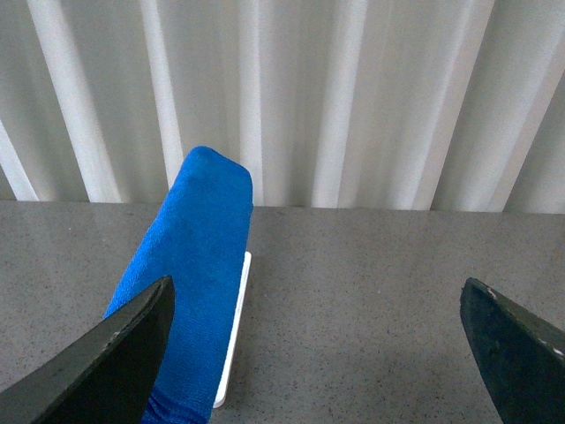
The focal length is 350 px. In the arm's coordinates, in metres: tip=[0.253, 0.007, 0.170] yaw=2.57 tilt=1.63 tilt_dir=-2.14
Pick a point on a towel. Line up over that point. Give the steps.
Towel: at (190, 264)
Where the gripper would land: below the image
Offset right in the image ≈ -0.082 m
Offset up in the image ≈ 0.164 m
Image right, in the arm's axes = (cos(yaw), sin(yaw)) = (cos(2.57), sin(2.57)) = (-0.841, 0.541)
Image up, in the arm's axes = (-sin(yaw), cos(yaw)) = (-0.541, -0.841)
Move = offset right × image right + offset up × image up = -0.082 × (-0.841, 0.541) + 0.164 × (-0.541, -0.841) = (-0.020, -0.182) m
New position = tip + move = (0.253, 0.007) + (-0.020, -0.182) = (0.233, -0.175) m
Length of the move = √((-0.020)² + (-0.182)²) = 0.183 m
Lined up before moving (within 0.02 m)? 0.183 ≥ 0.02, so no
